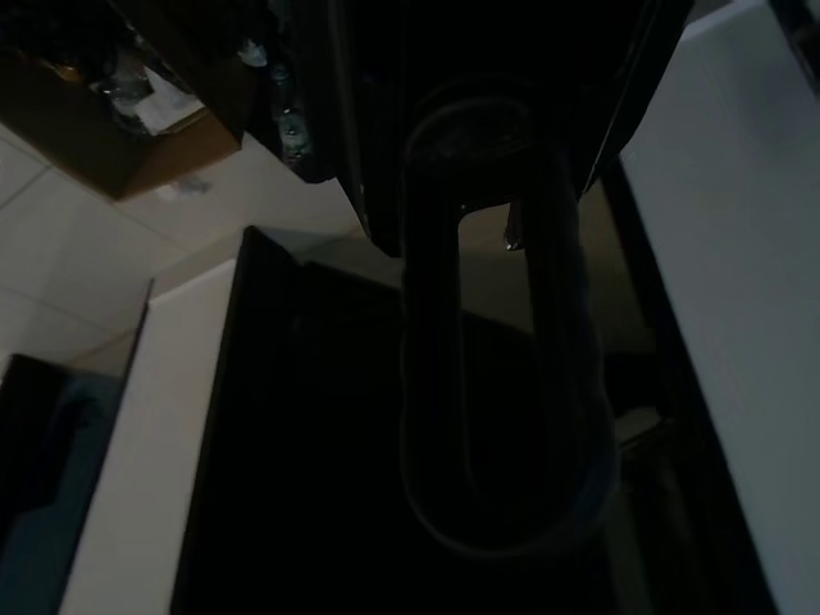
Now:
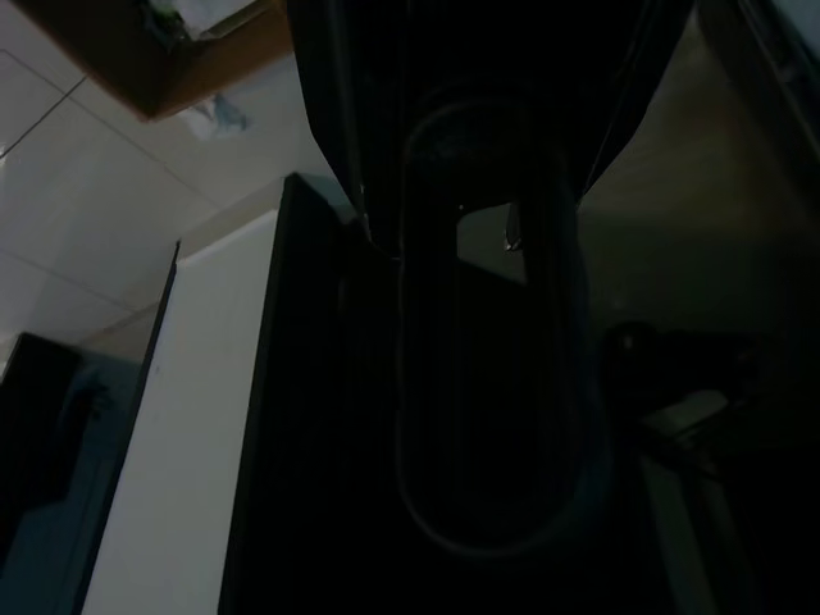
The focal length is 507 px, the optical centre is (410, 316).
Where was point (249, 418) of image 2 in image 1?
[200, 444]
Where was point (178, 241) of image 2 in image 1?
[152, 279]
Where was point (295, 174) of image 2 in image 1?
[252, 227]
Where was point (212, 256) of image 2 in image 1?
[179, 296]
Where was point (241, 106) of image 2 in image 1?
[201, 176]
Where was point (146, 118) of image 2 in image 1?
[113, 200]
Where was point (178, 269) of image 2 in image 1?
[150, 307]
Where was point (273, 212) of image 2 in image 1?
[232, 260]
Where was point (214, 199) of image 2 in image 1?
[182, 245]
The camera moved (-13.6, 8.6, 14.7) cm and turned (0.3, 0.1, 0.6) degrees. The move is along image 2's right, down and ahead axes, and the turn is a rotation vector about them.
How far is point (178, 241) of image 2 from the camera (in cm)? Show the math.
Match in image 1: (152, 279)
Lens distortion: small
Without the rotation = (152, 279) rotated by (-0.3, -0.1, -0.6) degrees = (151, 284)
Parallax in y = 284 - 241 = 43 px
Pixels from centre = 284 - 316 = -32 px
Depth = (focal length × move down - pixels from centre × move ahead) / parallax = (507 × 8.6 - (-32) × 14.7) / 43 = (4360.2 - (-470.4)) / 43 = 4830.6 / 43 = 112.3 cm
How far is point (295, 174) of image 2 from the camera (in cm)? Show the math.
Match in image 1: (252, 227)
Lens distortion: small
Without the rotation = (252, 227) rotated by (-0.3, -0.1, -0.6) degrees = (250, 231)
Parallax in y = 231 - 174 = 57 px
Pixels from centre = 231 - 316 = -85 px
Depth = (focal length × move down - pixels from centre × move ahead) / parallax = (507 × 8.6 - (-85) × 14.7) / 57 = (4360.2 - (-1249.5)) / 57 = 5609.7 / 57 = 98.4 cm
